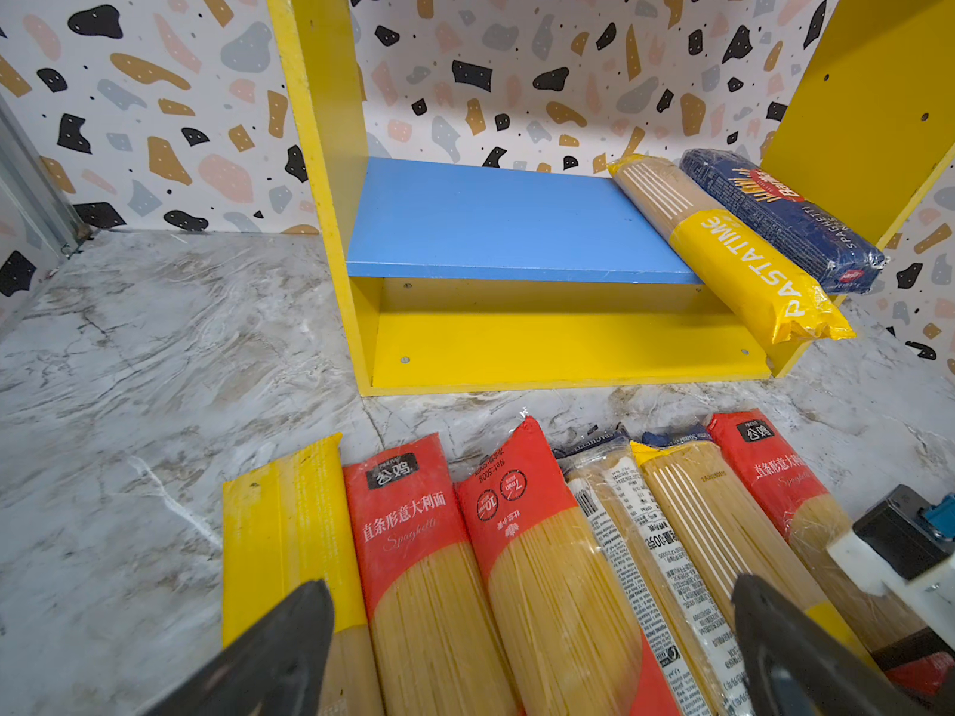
Query: If the gripper pulled the yellow pack at <783, 304> sideways toward itself, which way would the yellow pack at <783, 304> slide, right or left, from the camera's view? Answer in JSON.
Result: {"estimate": "left"}
Query: Is the yellow pack at <783, 304> closer to the right or left edge of the photo? Answer in JSON.
Result: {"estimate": "right"}
Query: If you pan a magnifier upward starting at the photo's bottom edge, which of the red pack at <401, 496> or the yellow pack at <783, 304> does it pass over first? Answer in JSON.
Result: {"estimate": "the red pack"}
